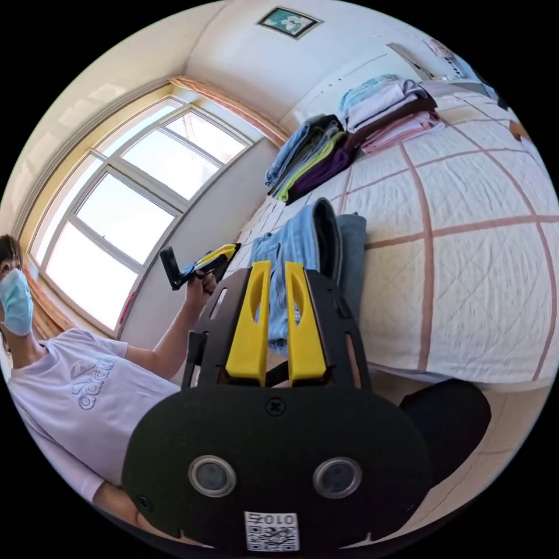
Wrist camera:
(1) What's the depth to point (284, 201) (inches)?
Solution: 28.3 inches
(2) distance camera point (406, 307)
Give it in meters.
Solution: 0.169 meters
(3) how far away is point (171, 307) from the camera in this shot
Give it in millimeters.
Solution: 1156 millimeters
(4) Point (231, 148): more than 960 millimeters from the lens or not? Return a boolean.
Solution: true
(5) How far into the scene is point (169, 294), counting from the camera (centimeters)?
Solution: 116.0 centimeters
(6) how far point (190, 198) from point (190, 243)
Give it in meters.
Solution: 0.471 meters
